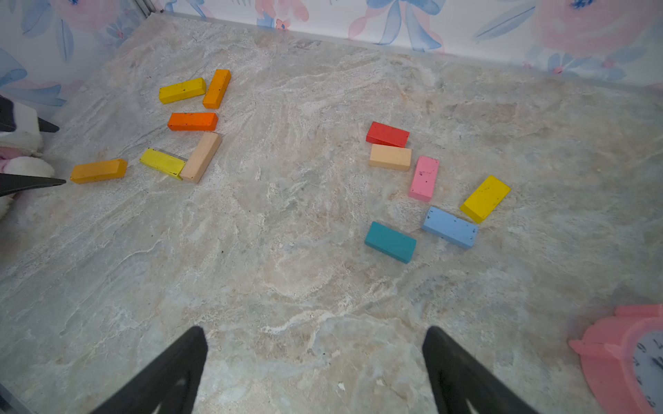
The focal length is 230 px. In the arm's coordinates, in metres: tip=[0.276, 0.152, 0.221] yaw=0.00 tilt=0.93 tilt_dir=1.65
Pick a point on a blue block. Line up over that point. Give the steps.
Blue block: pixel (390, 242)
Spot straight below the gripper: (335, 333)
Offset right in the picture ≈ 0.074 m
Offset up in the picture ≈ 0.100 m
Picture right, in the arm's axes = (cos(yaw), sin(yaw)) = (cos(0.00), sin(0.00)) = (1.000, 0.000)
Picture up, in the arm's axes = (-sin(yaw), cos(yaw)) = (0.000, 1.000)
Move = offset right × picture right + offset up × picture up = 0.074 × (1.000, 0.000) + 0.100 × (0.000, 1.000) = (0.074, 0.100) m
New position = tip + move = (0.276, 0.152) + (0.074, 0.100) = (0.350, 0.252) m
Length of the move = √(0.074² + 0.100²) = 0.124 m
Already lined up (within 0.02 m)? 0.124 ≥ 0.02, so no
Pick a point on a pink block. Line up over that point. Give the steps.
Pink block: pixel (422, 187)
Spot straight below the gripper: (335, 333)
Offset right in the picture ≈ 0.128 m
Offset up in the picture ≈ 0.174 m
Picture right, in the arm's axes = (cos(yaw), sin(yaw)) = (cos(0.00), sin(0.00)) = (1.000, 0.000)
Picture up, in the arm's axes = (-sin(yaw), cos(yaw)) = (0.000, 1.000)
Move = offset right × picture right + offset up × picture up = 0.128 × (1.000, 0.000) + 0.174 × (0.000, 1.000) = (0.128, 0.174) m
New position = tip + move = (0.276, 0.152) + (0.128, 0.174) = (0.404, 0.326) m
Length of the move = √(0.128² + 0.174²) = 0.216 m
Already lined up (within 0.02 m)? 0.216 ≥ 0.02, so no
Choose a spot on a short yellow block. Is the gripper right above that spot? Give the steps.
Short yellow block: pixel (493, 190)
Spot straight below the gripper: (335, 333)
Offset right in the picture ≈ 0.220 m
Offset up in the picture ≈ 0.163 m
Picture right, in the arm's axes = (cos(yaw), sin(yaw)) = (cos(0.00), sin(0.00)) = (1.000, 0.000)
Picture up, in the arm's axes = (-sin(yaw), cos(yaw)) = (0.000, 1.000)
Move = offset right × picture right + offset up × picture up = 0.220 × (1.000, 0.000) + 0.163 × (0.000, 1.000) = (0.220, 0.163) m
New position = tip + move = (0.276, 0.152) + (0.220, 0.163) = (0.496, 0.315) m
Length of the move = √(0.220² + 0.163²) = 0.274 m
Lined up (within 0.02 m)? 0.274 ≥ 0.02, so no
